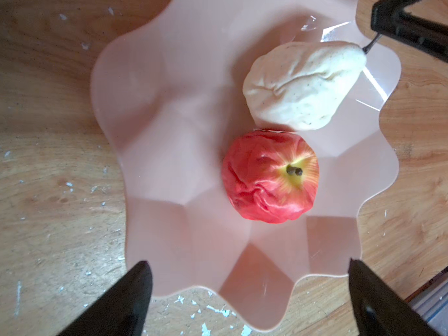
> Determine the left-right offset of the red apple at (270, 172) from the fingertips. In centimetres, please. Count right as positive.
+1.6
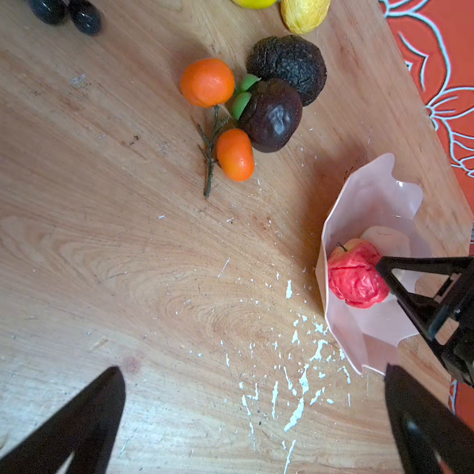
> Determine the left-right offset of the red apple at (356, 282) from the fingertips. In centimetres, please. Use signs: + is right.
+11.9
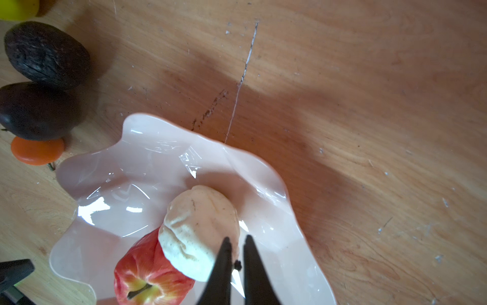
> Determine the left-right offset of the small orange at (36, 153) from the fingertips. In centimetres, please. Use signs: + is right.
-24.0
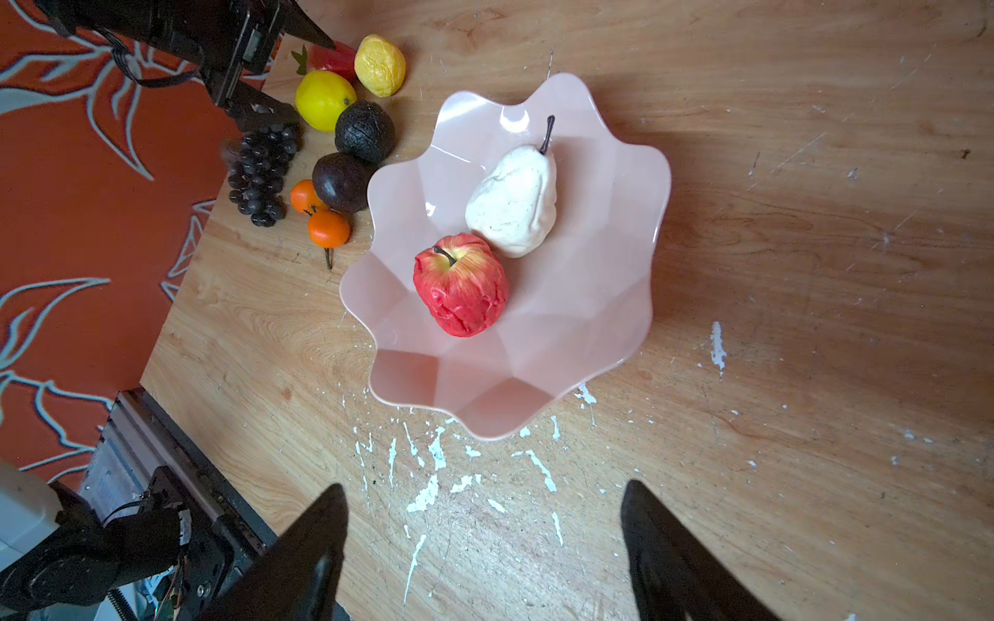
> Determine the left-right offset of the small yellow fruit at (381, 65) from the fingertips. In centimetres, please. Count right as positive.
-11.3
